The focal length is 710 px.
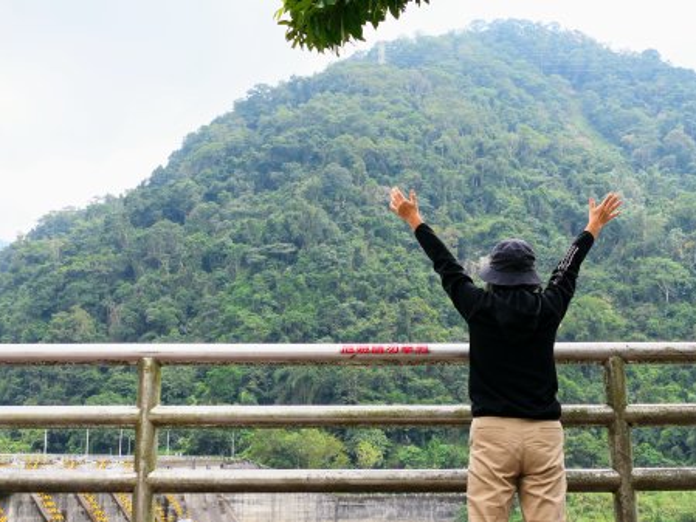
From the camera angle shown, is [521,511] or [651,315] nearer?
[521,511]

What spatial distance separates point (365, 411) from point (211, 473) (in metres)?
0.61

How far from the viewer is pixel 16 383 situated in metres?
45.8

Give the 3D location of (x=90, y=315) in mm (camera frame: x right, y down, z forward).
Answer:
(-23689, 5002, 66328)

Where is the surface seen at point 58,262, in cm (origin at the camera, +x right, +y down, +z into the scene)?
(-2942, 16, 7327)

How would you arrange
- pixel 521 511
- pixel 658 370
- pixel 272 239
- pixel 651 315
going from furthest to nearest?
pixel 272 239
pixel 651 315
pixel 658 370
pixel 521 511

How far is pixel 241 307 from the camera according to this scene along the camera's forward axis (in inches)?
2431

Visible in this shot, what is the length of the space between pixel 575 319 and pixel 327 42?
49.8 meters

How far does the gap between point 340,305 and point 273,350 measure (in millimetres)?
55614

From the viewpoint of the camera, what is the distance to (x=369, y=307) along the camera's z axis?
190 feet

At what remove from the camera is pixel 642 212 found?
6703 cm

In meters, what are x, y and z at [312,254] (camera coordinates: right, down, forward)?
(-3.35, -0.59, 67.14)

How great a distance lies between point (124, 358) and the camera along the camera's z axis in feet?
8.82

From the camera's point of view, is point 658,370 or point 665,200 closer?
point 658,370

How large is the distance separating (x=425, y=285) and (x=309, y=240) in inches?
580

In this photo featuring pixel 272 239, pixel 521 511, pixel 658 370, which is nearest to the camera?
pixel 521 511

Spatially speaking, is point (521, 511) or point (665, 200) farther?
point (665, 200)

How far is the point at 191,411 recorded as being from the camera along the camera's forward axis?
8.84 ft

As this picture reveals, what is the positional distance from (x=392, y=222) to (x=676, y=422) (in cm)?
6934

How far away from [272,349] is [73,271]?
2818 inches

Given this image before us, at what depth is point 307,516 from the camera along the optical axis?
2.84 m

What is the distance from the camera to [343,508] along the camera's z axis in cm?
296

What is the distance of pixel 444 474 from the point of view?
8.49ft
